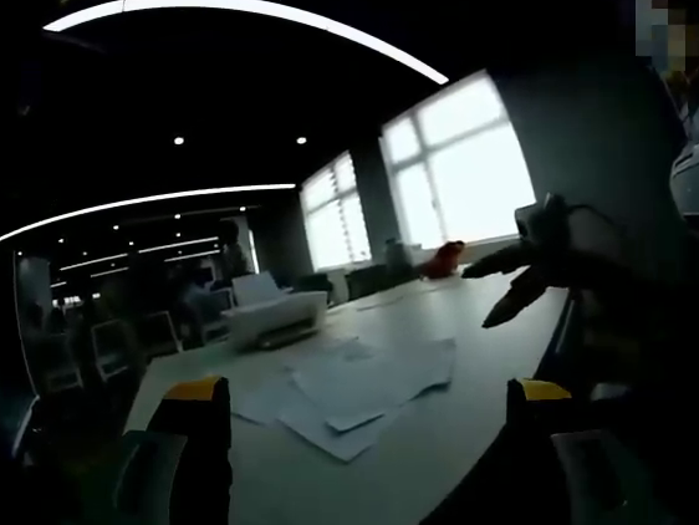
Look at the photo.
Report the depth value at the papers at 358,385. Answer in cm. about 49 centimetres
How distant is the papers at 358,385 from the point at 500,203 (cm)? about 235 centimetres
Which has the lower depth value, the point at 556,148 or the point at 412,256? the point at 556,148
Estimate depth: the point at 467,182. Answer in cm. about 242 centimetres
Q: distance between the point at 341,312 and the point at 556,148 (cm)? about 222 centimetres
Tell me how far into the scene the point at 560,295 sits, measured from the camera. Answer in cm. about 65 centimetres
